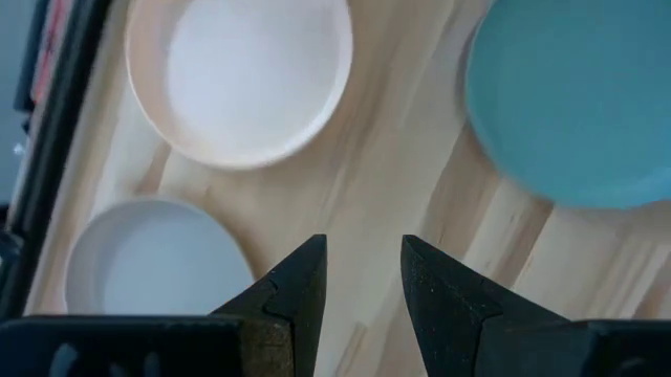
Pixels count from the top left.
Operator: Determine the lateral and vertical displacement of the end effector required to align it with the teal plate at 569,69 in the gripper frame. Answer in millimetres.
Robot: 160 right / 55 up
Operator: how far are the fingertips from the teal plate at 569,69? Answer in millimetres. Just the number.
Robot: 238
